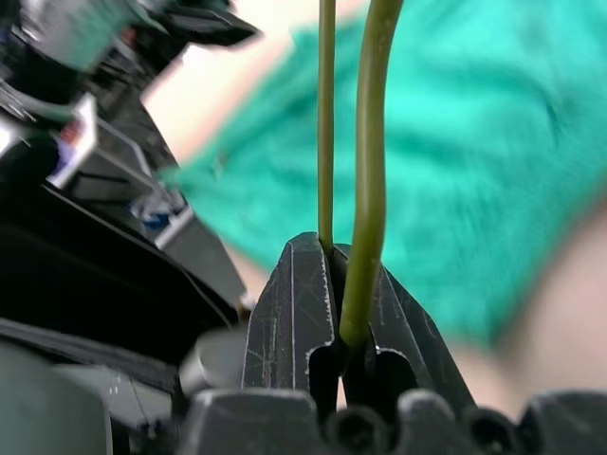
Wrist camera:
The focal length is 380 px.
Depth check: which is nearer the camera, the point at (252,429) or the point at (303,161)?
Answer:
The point at (252,429).
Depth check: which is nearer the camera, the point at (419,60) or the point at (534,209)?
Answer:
The point at (534,209).
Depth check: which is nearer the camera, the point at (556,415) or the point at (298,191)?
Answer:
The point at (556,415).
